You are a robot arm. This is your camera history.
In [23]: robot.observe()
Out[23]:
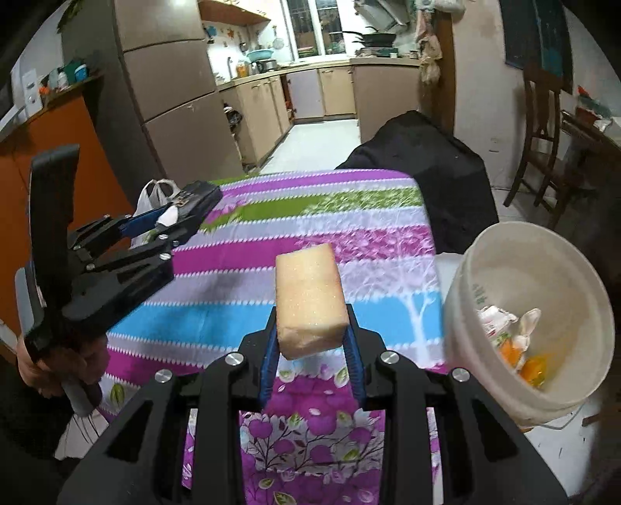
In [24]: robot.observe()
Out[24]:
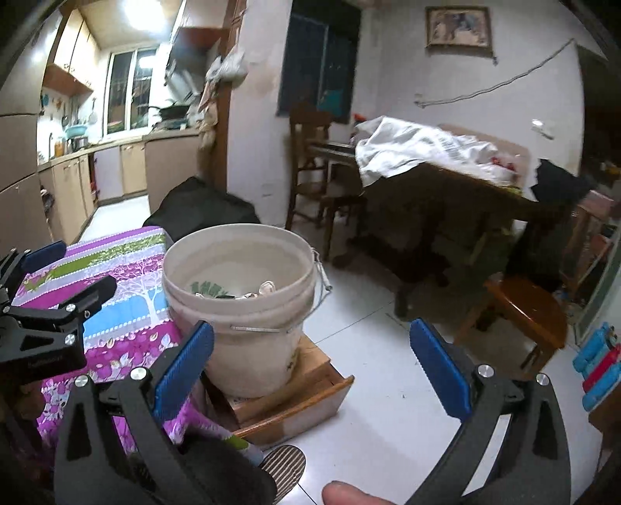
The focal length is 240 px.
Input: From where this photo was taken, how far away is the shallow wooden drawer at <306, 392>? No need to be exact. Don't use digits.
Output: forty-nine centimetres
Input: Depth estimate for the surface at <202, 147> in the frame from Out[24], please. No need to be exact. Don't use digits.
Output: one hundred thirty-six centimetres
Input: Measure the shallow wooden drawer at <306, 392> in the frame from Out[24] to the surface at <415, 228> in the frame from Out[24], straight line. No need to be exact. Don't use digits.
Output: ninety-three centimetres
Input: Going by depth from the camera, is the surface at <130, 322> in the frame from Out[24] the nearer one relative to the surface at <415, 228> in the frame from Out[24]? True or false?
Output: true
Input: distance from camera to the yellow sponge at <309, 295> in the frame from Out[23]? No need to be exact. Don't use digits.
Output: eleven centimetres
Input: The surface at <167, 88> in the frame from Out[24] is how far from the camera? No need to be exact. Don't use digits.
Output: two hundred thirty-four centimetres
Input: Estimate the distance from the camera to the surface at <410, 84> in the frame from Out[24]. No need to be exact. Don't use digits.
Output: one hundred fifty-one centimetres
